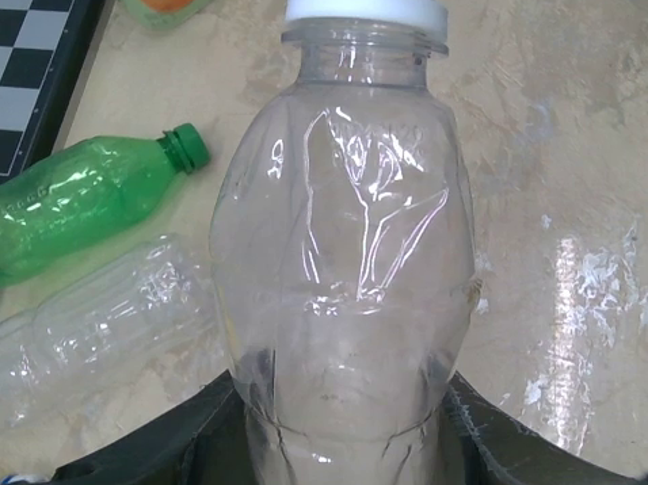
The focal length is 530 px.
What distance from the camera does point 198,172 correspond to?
391 millimetres

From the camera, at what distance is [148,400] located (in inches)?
13.29

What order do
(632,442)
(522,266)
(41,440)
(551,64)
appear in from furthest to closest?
(551,64) > (41,440) > (522,266) > (632,442)

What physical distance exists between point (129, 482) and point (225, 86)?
381mm

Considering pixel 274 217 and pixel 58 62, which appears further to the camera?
pixel 58 62

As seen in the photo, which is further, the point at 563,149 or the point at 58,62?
the point at 58,62

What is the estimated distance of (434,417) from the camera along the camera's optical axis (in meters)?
0.100

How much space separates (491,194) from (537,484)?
300mm

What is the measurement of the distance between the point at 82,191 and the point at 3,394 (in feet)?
0.414

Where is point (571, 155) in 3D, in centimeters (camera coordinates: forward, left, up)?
(34.1, -16.4, 5.8)

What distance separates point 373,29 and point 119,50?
0.410 metres

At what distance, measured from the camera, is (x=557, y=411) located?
0.286m

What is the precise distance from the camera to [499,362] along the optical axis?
0.993ft

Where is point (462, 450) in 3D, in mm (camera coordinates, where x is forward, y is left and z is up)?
(81, -22, -33)

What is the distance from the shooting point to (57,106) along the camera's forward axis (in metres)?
0.423

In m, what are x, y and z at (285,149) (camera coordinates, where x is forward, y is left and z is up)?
(0.094, 0.006, 0.016)

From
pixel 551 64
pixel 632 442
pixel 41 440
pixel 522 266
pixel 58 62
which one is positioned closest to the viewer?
pixel 632 442

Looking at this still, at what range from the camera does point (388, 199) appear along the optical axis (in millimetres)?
89

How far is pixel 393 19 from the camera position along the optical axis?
0.300 ft

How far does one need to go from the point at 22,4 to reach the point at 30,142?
0.131m

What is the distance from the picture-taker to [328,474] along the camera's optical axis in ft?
0.295

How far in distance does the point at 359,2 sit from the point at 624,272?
0.285m

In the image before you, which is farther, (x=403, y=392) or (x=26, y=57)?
(x=26, y=57)
